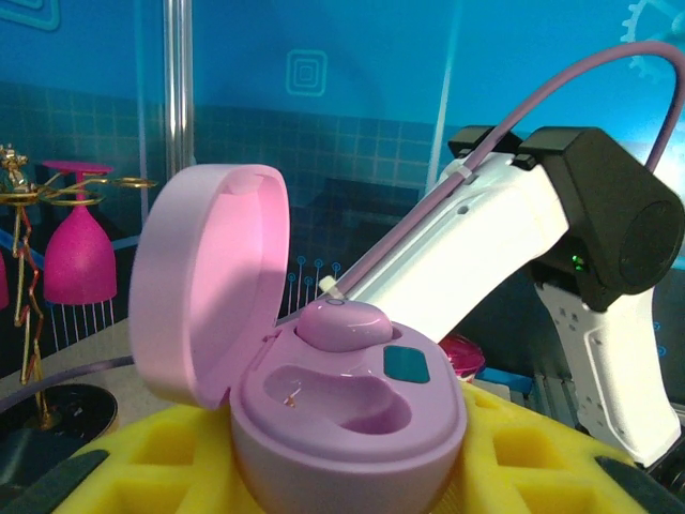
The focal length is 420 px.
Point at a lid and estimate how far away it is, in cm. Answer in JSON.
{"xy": [208, 277], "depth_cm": 7.7}
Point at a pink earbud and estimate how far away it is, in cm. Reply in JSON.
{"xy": [334, 326], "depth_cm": 8.6}
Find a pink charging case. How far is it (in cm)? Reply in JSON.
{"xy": [348, 409], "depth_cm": 7.2}
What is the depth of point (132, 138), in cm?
74.2
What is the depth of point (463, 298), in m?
0.216
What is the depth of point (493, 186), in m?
0.209
